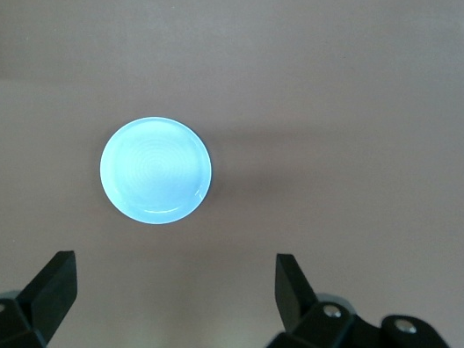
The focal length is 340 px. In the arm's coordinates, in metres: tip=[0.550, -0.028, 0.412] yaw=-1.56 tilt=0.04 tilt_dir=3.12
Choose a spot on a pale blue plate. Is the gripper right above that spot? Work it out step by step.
Pale blue plate: at (155, 163)
Where the gripper would land: (193, 136)
Offset right in the image ≈ -0.065 m
Offset up in the image ≈ -0.047 m
Image right, in the arm's axes = (cos(yaw), sin(yaw)) = (cos(-1.56), sin(-1.56)) = (0.011, -1.000)
Image up, in the arm's axes = (-sin(yaw), cos(yaw)) = (1.000, 0.011)
Move = offset right × image right + offset up × image up = -0.065 × (0.011, -1.000) + (-0.047) × (1.000, 0.011) = (-0.048, 0.064) m
New position = tip + move = (0.550, -0.028) + (-0.048, 0.064) = (0.502, 0.036) m
Distance to move = √((-0.048)² + 0.064²) = 0.080 m
Lined up (within 0.02 m)? 0.080 ≥ 0.02, so no
